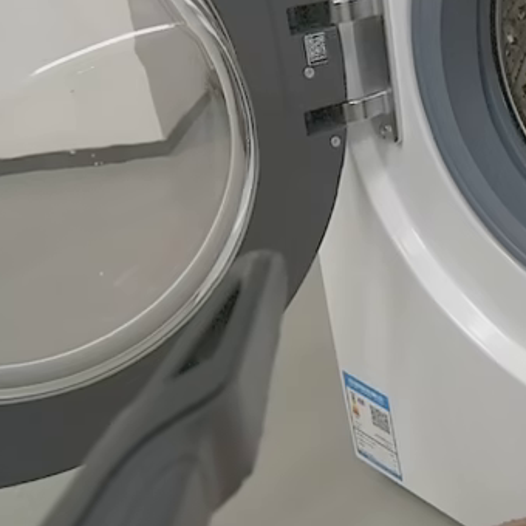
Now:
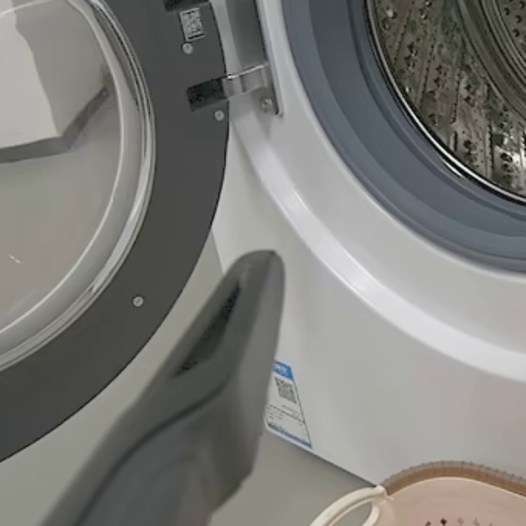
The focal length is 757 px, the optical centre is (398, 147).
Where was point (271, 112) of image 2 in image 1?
[390, 139]
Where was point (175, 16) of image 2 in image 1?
[299, 39]
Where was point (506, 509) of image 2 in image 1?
out of view
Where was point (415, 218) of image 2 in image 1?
out of view
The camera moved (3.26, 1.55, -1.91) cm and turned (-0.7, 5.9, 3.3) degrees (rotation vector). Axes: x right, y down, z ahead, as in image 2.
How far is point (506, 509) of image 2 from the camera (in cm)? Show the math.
Same point in image 1: out of view, so can't triangulate
Depth by eye ≈ 54.2 cm
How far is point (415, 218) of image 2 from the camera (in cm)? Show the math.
Same point in image 1: out of view, so can't triangulate
Depth by eye ≈ 55.4 cm
